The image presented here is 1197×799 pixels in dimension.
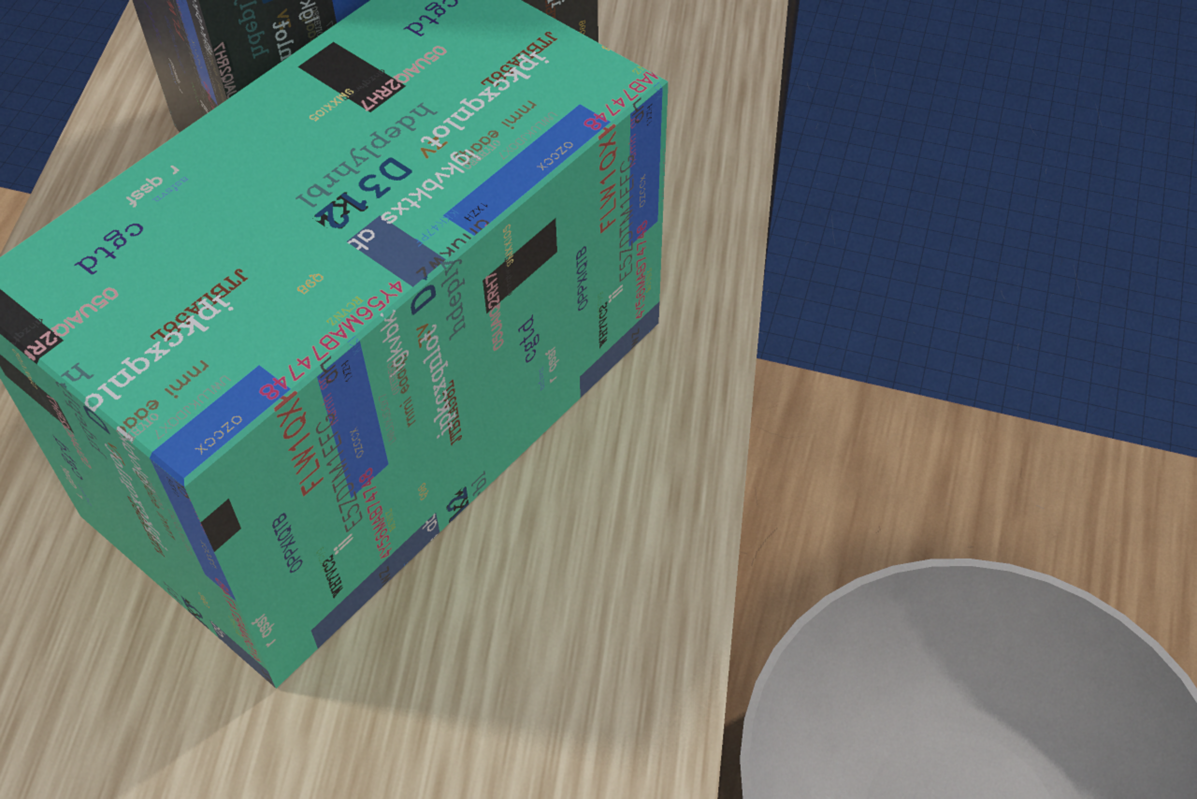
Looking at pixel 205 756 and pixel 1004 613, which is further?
pixel 1004 613

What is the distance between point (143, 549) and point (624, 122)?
0.126 meters

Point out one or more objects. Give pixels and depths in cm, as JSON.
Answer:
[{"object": "box", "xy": [340, 307], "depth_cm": 24.2}]

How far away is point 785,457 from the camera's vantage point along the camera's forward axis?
58.9cm

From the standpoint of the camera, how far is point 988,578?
0.506m

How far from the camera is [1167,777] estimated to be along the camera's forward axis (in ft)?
1.574

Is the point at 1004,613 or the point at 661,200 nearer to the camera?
the point at 661,200

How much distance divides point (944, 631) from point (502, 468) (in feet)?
0.857

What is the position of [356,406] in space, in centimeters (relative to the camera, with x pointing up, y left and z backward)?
(-0.1, 4.2, -25.0)

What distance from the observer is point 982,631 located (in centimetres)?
51.5

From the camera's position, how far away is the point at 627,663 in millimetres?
286

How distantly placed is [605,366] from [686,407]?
21mm

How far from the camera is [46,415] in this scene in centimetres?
26.0

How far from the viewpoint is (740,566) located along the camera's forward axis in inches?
22.01

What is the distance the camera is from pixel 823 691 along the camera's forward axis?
504 mm

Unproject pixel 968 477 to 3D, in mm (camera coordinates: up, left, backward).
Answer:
(-32, -151, -582)

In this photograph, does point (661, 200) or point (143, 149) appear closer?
point (661, 200)

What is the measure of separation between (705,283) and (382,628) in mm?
116
